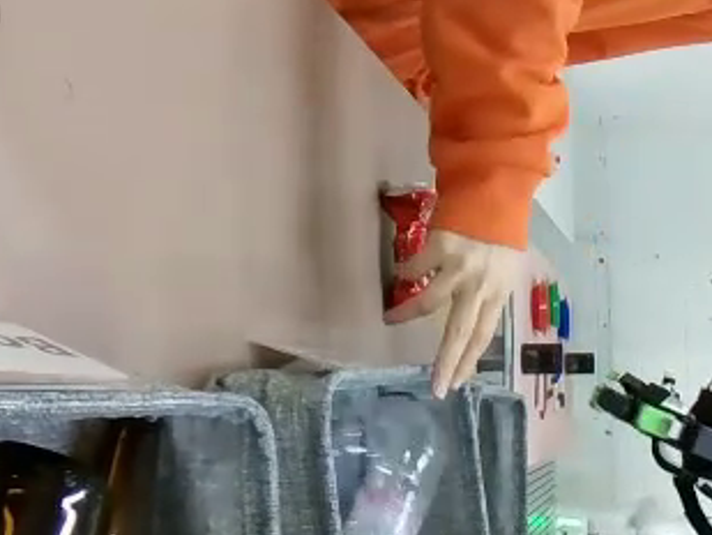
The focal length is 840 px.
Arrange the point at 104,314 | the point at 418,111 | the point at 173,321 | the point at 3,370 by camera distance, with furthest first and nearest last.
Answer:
the point at 418,111 → the point at 173,321 → the point at 104,314 → the point at 3,370

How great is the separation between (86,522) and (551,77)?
0.43 meters

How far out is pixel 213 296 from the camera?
1.644ft

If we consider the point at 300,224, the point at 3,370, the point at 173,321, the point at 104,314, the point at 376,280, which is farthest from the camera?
the point at 376,280

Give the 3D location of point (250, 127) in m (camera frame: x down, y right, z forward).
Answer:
(-0.094, -0.072, 0.555)

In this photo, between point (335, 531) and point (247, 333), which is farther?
point (247, 333)

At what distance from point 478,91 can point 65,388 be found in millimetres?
389

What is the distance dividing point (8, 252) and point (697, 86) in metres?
3.21

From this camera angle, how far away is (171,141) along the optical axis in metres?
0.47

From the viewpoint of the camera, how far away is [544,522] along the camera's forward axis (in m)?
2.47

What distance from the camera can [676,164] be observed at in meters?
3.49

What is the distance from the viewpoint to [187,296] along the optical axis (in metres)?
0.47

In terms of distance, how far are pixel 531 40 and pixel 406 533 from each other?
39.6 cm

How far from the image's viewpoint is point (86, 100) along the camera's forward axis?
39.5 cm

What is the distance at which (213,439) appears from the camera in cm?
39.1

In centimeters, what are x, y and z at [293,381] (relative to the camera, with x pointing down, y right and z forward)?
(6.2, -3.5, 45.7)

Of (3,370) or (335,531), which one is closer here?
(3,370)

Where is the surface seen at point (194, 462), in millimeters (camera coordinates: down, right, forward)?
(92, -79, 391)

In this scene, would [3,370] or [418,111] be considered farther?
[418,111]

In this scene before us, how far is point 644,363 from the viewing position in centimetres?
340.6

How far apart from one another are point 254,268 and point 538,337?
1.70 meters

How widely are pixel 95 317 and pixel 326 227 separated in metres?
0.30

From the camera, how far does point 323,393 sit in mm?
438
